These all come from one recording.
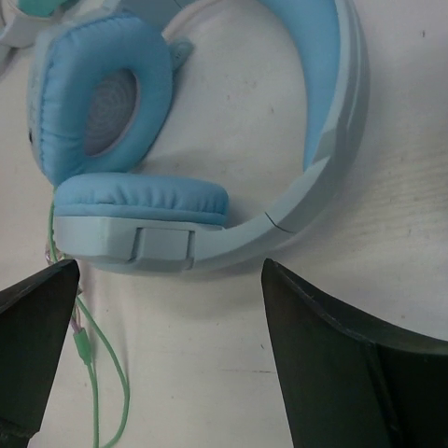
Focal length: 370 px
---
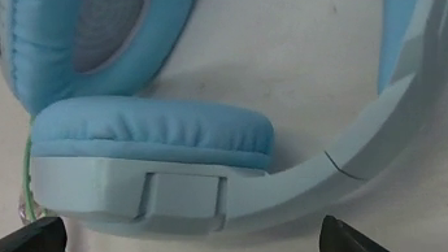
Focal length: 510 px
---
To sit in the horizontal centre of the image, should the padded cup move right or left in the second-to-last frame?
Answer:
right
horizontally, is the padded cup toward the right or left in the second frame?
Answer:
left
